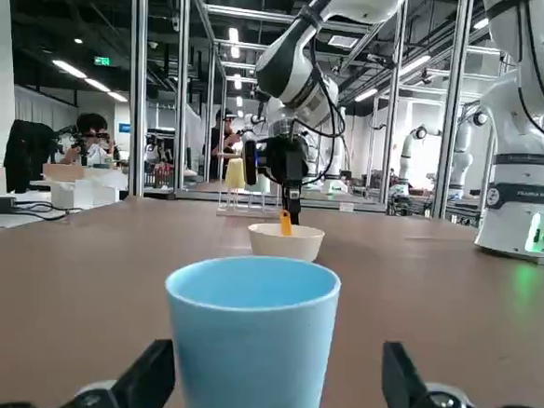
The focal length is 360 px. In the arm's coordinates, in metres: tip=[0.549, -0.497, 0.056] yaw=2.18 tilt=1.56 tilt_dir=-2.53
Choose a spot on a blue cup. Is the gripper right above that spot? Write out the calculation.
Blue cup: pixel (253, 344)
Spot straight below the gripper: below the picture
Offset right in the picture ≈ -0.008 m
Offset up in the picture ≈ -0.029 m (as if seen from straight overhead; perspective puts the point's pixel above the landing spot)
Picture right, in the arm's axes = (cos(yaw), sin(yaw)) = (cos(2.18), sin(2.18)) = (-0.572, 0.820)
Picture up, in the arm's axes = (-sin(yaw), cos(yaw)) = (-0.820, -0.572)
Move = offset right × picture right + offset up × picture up = -0.008 × (-0.572, 0.820) + (-0.029) × (-0.820, -0.572) = (0.028, 0.010) m
New position = tip + move = (0.549, -0.497) + (0.028, 0.010) = (0.577, -0.487) m
Length of the move = √(0.028² + 0.010²) = 0.030 m
Lined up (within 0.02 m)? 0.030 ≥ 0.02, so no
